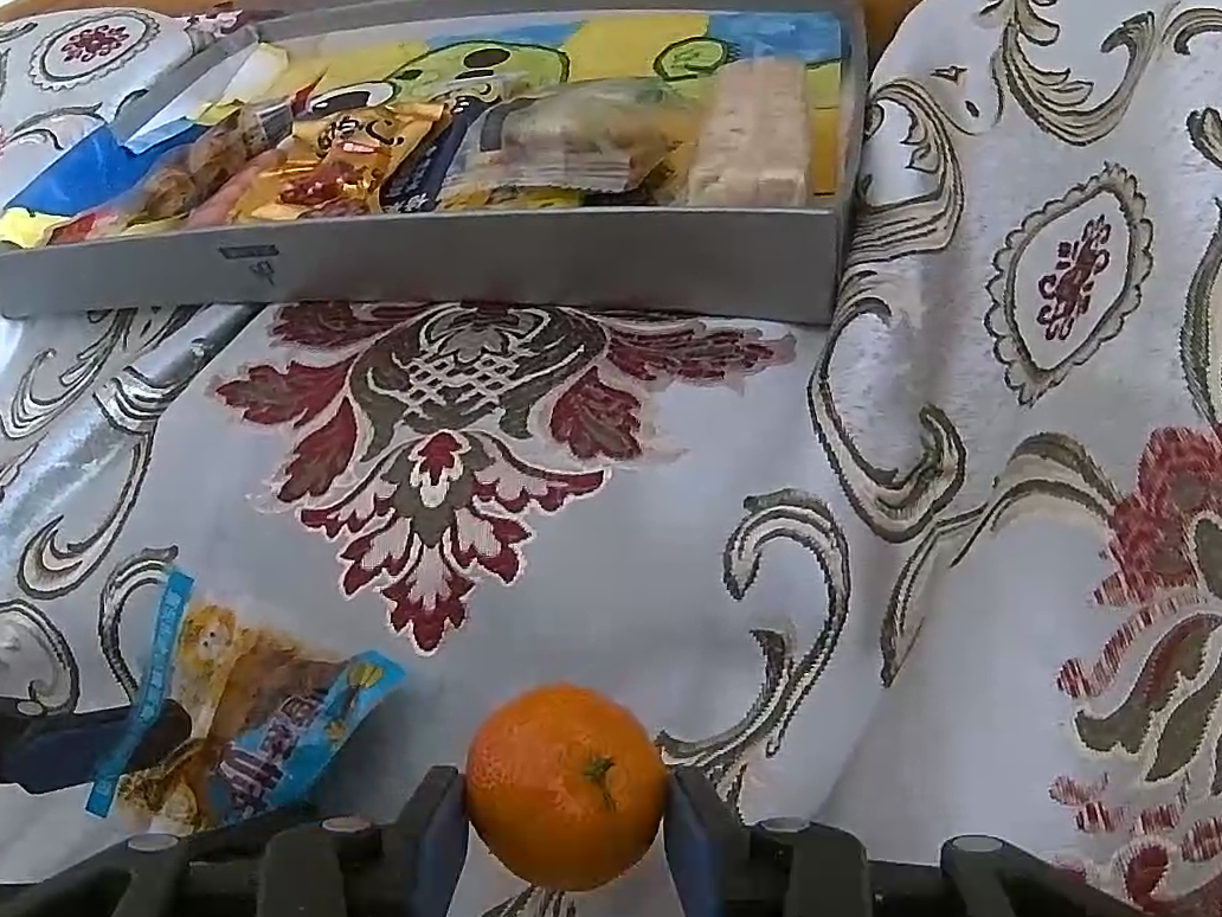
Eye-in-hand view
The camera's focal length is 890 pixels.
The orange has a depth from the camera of 13.3 centimeters.
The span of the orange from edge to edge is 3.1 centimeters.
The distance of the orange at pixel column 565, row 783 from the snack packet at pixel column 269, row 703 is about 11.1 centimeters.
